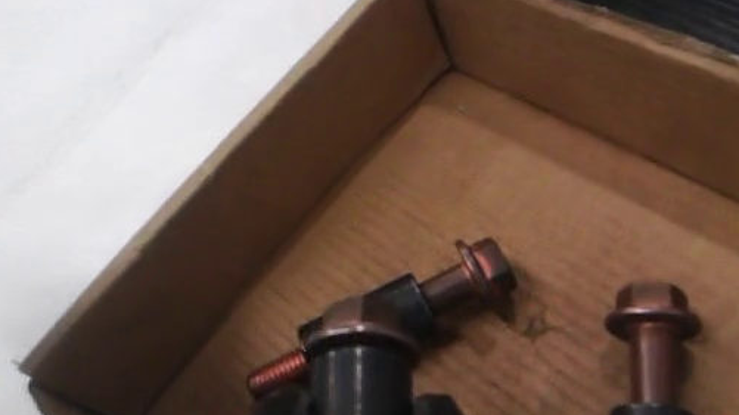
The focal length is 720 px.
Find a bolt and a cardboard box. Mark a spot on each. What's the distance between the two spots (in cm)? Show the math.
Bolt: pixel (651, 316), depth ≈ 16.5 cm
Cardboard box: pixel (474, 104), depth ≈ 22.8 cm
Difference across the image ≈ 6.8 cm
Depth difference = 22.8 - 16.5 = 6.3 cm
Distance = √(difference across the image² + depth difference²) = √(6.8² + 6.3²) = 9.3 cm
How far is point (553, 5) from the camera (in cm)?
18.9
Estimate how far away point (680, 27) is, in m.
0.223
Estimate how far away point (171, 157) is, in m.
0.256
